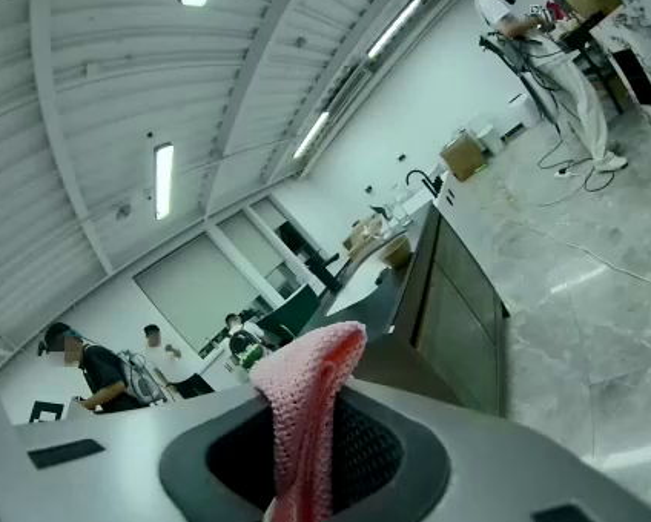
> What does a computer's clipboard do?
It temporarily stores copied or cut text, images or files so they can be pasted somewhere else.
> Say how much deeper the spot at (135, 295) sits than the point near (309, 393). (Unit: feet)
9 feet
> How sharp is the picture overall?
Somewhat soft and grainy
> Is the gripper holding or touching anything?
No gripper fingers are clearly visible, but a pink textured cloth-like item is draped over the edge of a dark opening close to the camera.
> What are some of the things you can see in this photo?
There are several people, a dark counter with a faucet, cardboard boxes, ceiling lights, cables on the floor and a pink textured cloth-like item.
